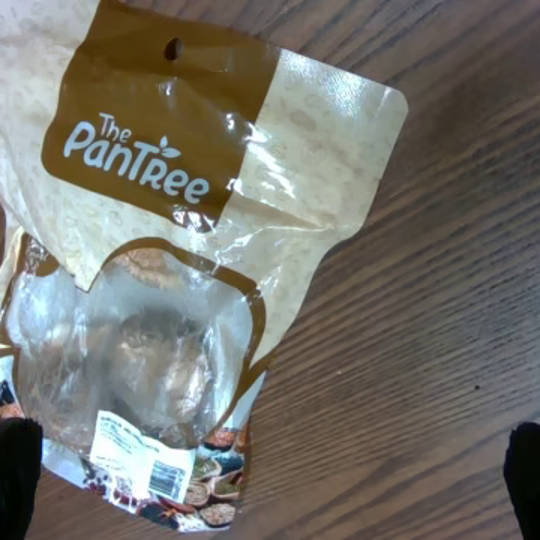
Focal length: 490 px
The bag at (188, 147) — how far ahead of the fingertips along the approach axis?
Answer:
Approximately 9 centimetres.
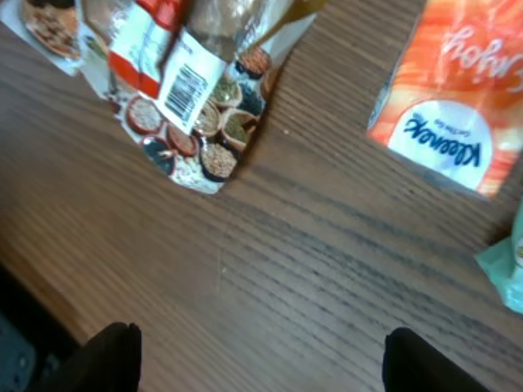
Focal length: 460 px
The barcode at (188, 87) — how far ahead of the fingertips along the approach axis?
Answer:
Approximately 13 centimetres.
